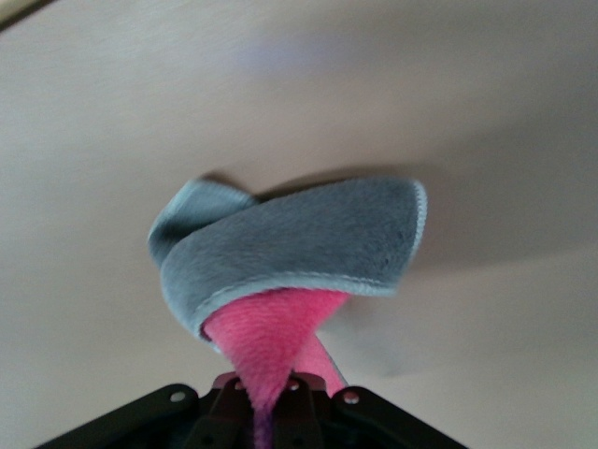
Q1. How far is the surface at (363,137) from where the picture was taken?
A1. 16.2 cm

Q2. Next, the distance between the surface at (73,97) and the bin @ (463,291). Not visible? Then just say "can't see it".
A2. can't see it

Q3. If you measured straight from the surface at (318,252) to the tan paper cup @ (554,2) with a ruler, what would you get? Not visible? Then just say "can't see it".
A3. can't see it

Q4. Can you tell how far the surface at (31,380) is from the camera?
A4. 27.4 cm

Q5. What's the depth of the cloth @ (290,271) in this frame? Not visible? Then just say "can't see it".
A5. 15.1 cm

